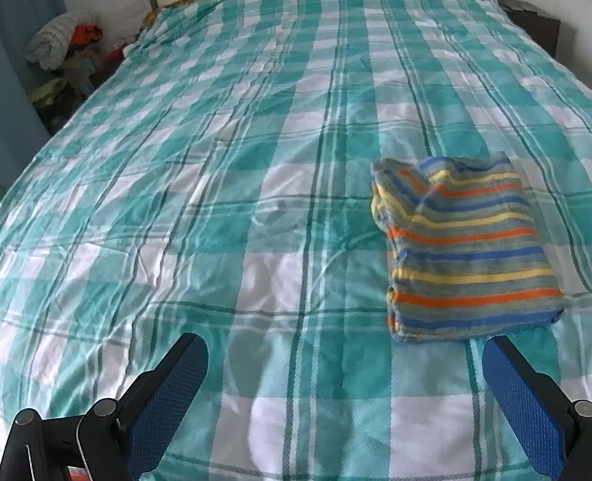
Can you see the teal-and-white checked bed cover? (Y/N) Y
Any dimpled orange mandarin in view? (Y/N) N
